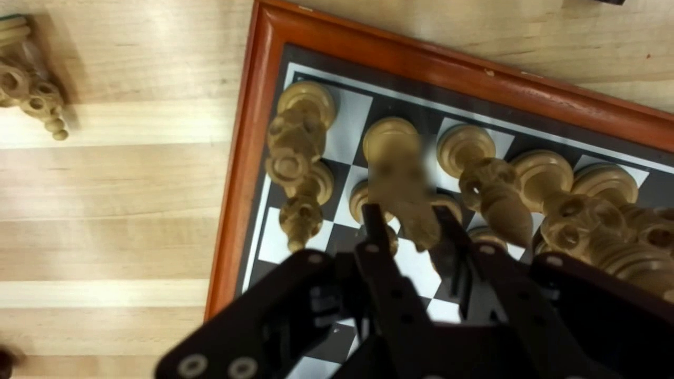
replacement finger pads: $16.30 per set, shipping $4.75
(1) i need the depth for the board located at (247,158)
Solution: 218 millimetres
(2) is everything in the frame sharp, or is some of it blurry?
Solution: some blur, mostly near the gripper
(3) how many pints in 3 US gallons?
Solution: There are 24 US pints in 3 US gallons.
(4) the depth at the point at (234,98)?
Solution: 219 millimetres
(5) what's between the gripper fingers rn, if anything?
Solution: a light wooden chess piece
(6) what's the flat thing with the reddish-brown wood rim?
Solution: It's a chessboard.
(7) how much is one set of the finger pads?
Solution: $16.30
